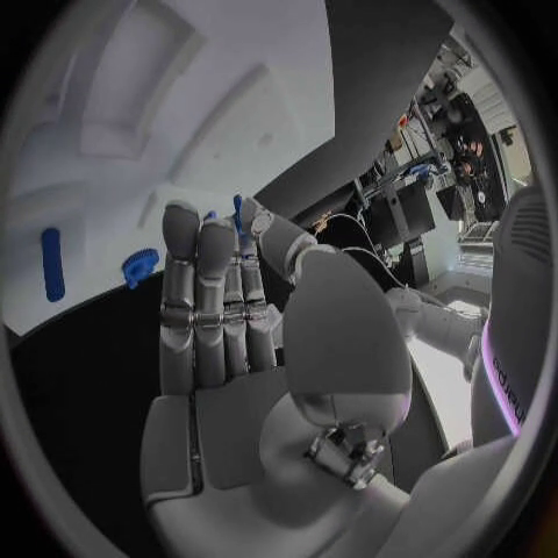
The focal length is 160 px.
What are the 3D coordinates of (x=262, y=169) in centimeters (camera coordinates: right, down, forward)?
(-1.6, -11.5, 18.6)

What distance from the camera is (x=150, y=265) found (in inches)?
7.78

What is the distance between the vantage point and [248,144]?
0.130m

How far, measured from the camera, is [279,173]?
22.6 cm

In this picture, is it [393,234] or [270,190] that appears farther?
[393,234]

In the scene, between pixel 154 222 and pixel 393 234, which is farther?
pixel 393 234

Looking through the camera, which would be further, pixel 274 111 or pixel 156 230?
pixel 156 230

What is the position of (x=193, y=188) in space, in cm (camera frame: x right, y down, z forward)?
(-8.7, -7.7, 14.4)

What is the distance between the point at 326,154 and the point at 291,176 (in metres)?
0.074

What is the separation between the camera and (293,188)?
13.41 inches

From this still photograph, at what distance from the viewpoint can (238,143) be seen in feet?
0.402

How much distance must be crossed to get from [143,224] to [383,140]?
18.53 inches

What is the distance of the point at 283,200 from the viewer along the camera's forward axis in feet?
1.262

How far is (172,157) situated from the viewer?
0.308ft

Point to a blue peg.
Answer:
[51, 263]

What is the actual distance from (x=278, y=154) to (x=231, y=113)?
9.4 centimetres

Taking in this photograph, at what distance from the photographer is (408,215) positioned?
0.826 m

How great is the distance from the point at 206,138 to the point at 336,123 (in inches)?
6.90
